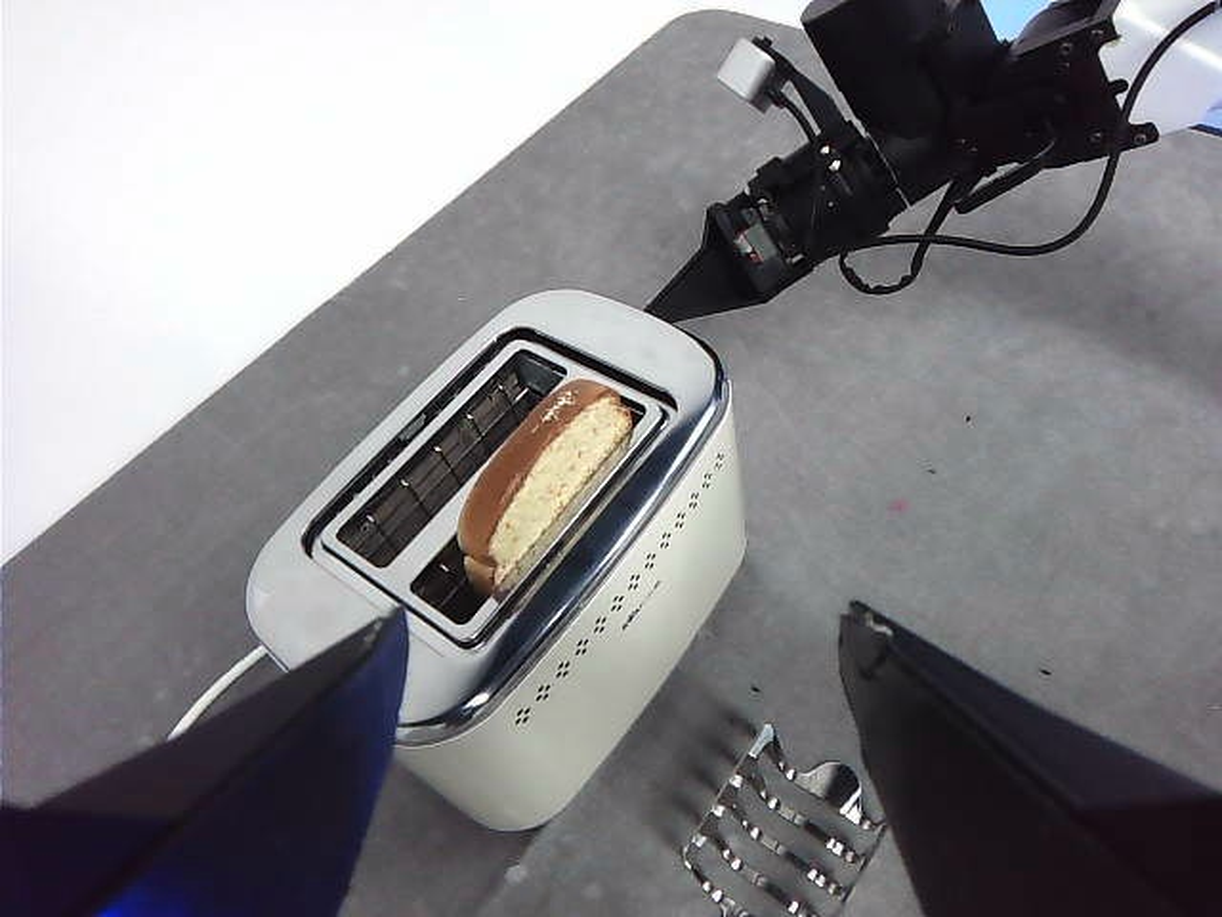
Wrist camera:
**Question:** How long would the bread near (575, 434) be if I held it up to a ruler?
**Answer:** 10.5cm

